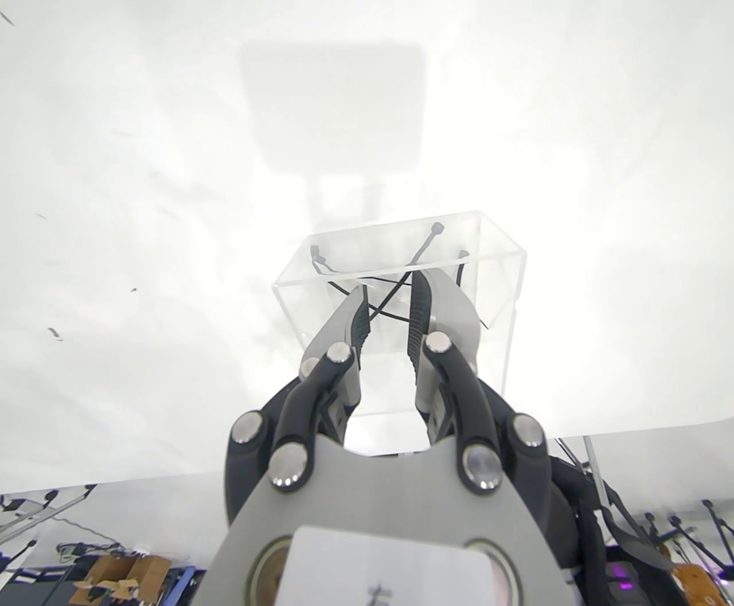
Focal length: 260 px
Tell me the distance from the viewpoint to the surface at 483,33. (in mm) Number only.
89
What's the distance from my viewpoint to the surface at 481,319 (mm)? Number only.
163
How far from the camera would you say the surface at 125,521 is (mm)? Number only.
2311
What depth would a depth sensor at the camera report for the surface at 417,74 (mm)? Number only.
95
